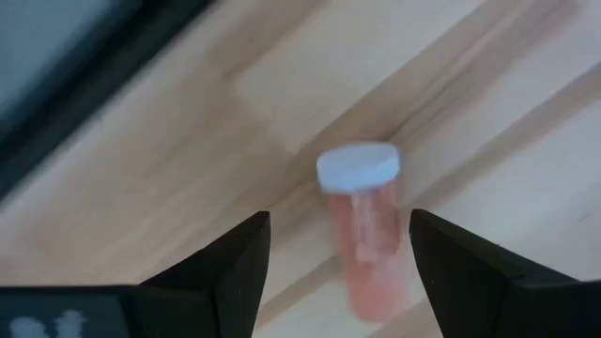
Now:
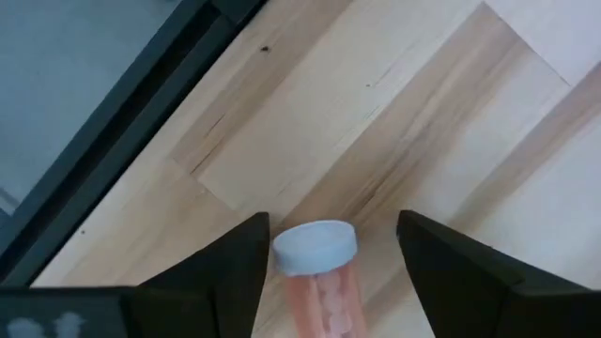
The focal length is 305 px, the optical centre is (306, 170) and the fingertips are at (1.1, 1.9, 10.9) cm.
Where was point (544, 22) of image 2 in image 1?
out of view
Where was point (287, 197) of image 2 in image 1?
[324, 114]
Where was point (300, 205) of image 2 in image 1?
[334, 123]
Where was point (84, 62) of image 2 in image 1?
out of view
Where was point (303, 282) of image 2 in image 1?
[345, 198]
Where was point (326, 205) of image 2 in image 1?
[364, 122]
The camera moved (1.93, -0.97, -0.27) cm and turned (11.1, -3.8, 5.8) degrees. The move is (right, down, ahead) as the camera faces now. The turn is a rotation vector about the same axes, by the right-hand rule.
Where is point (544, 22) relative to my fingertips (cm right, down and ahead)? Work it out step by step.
Same point in image 1: out of view, so can't triangulate
Depth by eye ~ 10.0 cm
Right of the camera ~ 7.9 cm
Down from the camera ~ -5.0 cm
Offset = (right, down, depth) - fingertips = (7.9, -5.0, 10.0) - (1.1, 1.9, 10.9) = (6.8, -6.9, -0.9) cm
Would the fingertips close on that exact spot? no
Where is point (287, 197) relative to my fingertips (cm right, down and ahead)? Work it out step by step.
Same point in image 1: (324, 114)
Lens distortion: small
Corrected for the turn = (324, 114) rotated by (-11.1, 3.8, -5.8) degrees = (341, 171)
Shift in x = 341 - 287 = 54 px
Pixels from centre = 341 - 306 = 35 px
Depth = (focal length * move right - pixels from centre * move ahead) / shift = (305 * 1.93 - 35 * (-0.27)) / 54 = (588.65 - (-9.45)) / 54 = 598.1 / 54 = 11.1 cm
Right of the camera = (x - centre x) * depth / focal length = (287 - 306) * 11.1 / 305 = -0.7 cm
Down from the camera = (y - centre y) * depth / focal length = (197 - 170) * 11.1 / 305 = 1.0 cm
Offset = (right, down, depth) - fingertips = (-0.7, 1.0, 11.1) - (1.1, 1.9, 10.9) = (-1.8, -0.9, 0.2) cm
Would the fingertips close on that exact spot? yes
